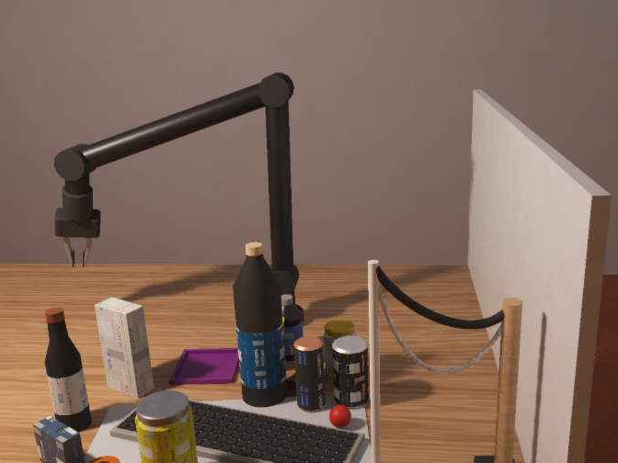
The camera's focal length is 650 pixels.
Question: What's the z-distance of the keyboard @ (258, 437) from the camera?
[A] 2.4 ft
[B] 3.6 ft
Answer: [B]

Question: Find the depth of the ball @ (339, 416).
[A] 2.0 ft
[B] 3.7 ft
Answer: [B]

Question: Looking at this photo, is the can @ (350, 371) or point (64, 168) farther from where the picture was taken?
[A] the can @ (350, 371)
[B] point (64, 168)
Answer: [B]

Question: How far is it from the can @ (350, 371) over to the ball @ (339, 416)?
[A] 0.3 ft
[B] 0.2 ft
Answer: [A]

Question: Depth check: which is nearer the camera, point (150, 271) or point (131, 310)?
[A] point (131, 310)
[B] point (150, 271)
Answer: [A]

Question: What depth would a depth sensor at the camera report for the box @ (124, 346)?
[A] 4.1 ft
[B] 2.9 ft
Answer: [A]

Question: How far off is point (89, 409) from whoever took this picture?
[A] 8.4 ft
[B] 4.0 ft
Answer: [B]

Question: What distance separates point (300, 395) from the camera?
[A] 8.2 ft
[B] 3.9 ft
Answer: [B]

